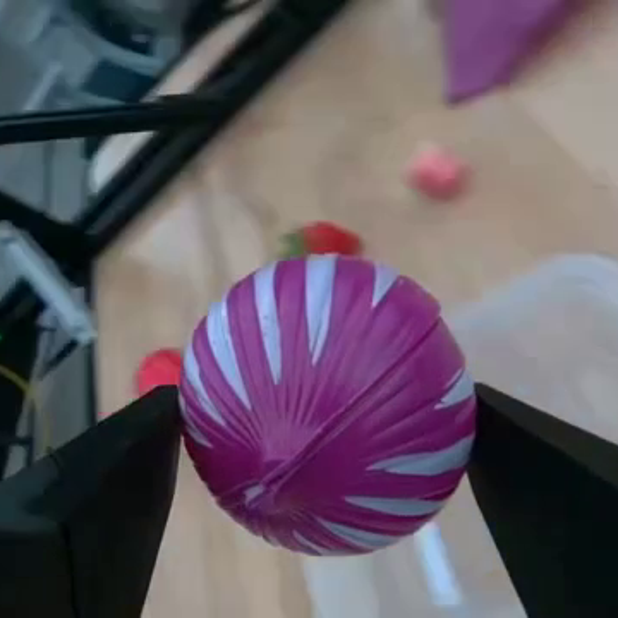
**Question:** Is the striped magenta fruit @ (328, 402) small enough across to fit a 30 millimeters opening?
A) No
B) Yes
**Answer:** A

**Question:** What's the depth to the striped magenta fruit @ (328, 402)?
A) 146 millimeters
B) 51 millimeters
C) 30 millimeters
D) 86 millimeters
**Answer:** D

